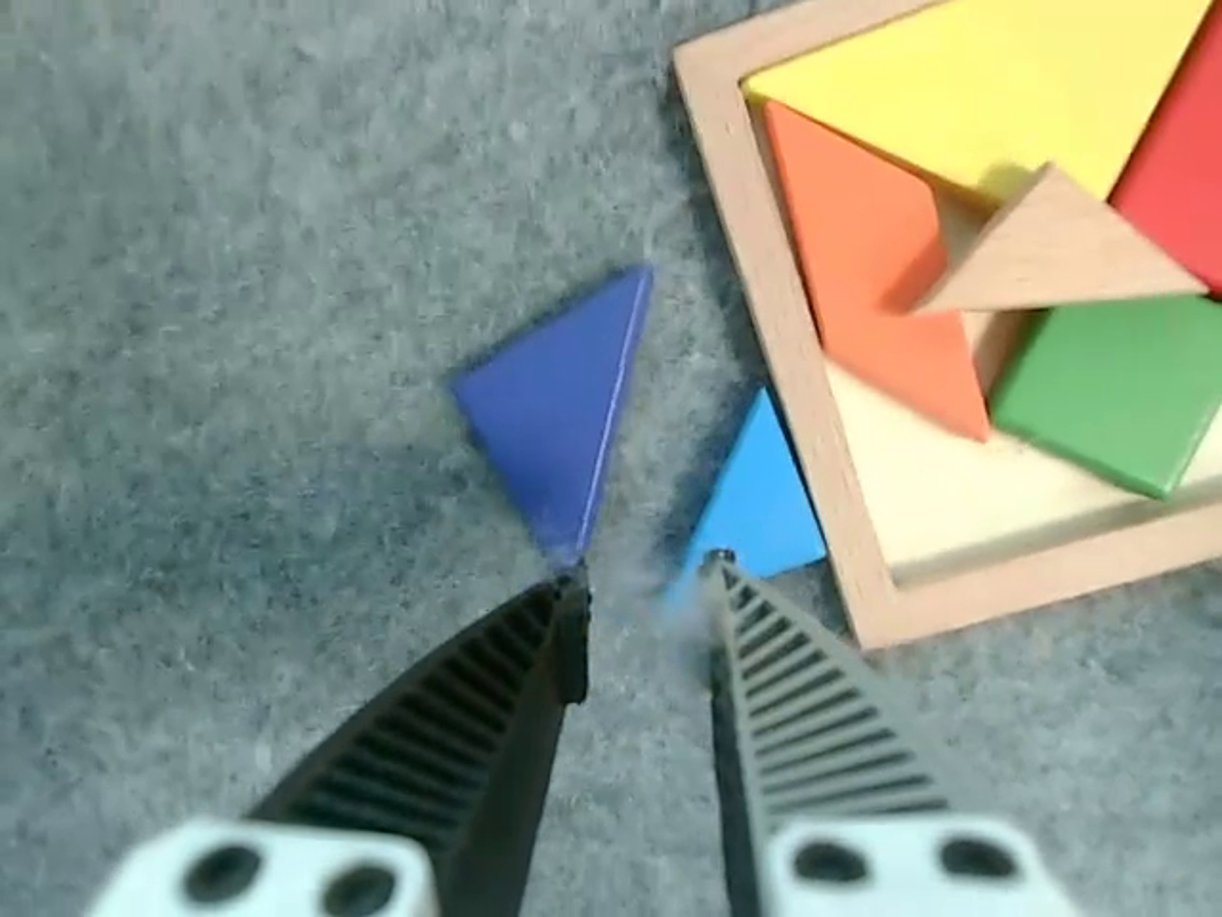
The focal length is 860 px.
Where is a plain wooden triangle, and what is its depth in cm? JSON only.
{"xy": [1060, 247], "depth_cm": 14.8}
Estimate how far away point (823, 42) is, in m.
0.161
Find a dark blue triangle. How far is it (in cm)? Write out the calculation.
Location: (556, 411)
Endpoints: (454, 378), (619, 418)
Span in pixels = sqrt((619 - 454)**2 + (418 - 378)**2) = 170 px
Actual span ~ 3.4 cm
Distance from the camera = focal length * actual span / span in pixels = 860 * 3.4 / 170 = 17.2 cm
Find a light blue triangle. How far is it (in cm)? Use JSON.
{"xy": [758, 512], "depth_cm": 16.5}
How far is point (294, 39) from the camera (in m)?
0.183
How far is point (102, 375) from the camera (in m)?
0.193
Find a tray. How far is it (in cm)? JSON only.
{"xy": [1032, 568], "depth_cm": 16.0}
